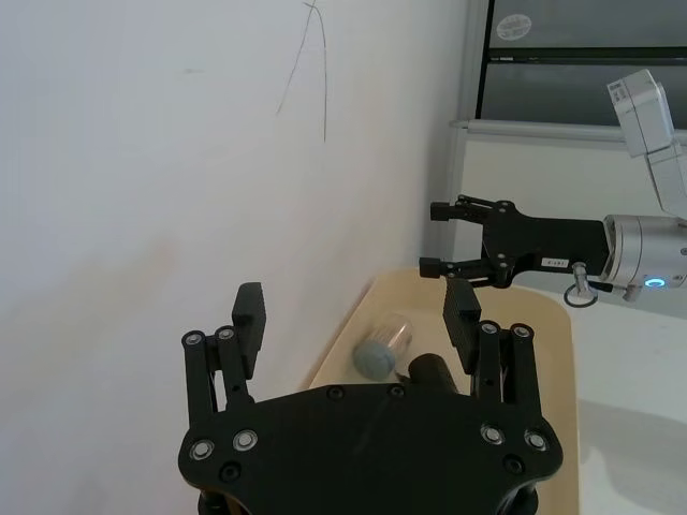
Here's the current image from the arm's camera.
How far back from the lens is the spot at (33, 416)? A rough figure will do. 19 centimetres
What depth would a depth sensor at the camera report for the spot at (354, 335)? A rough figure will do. 57 centimetres
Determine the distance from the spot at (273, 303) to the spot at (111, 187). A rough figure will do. 20 centimetres
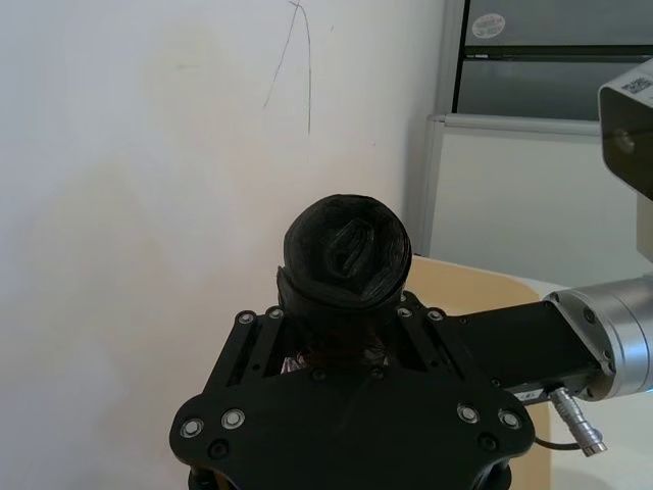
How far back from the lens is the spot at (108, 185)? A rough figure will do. 21 centimetres
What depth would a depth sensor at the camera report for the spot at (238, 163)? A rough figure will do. 31 centimetres
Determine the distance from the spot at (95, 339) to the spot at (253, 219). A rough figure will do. 17 centimetres
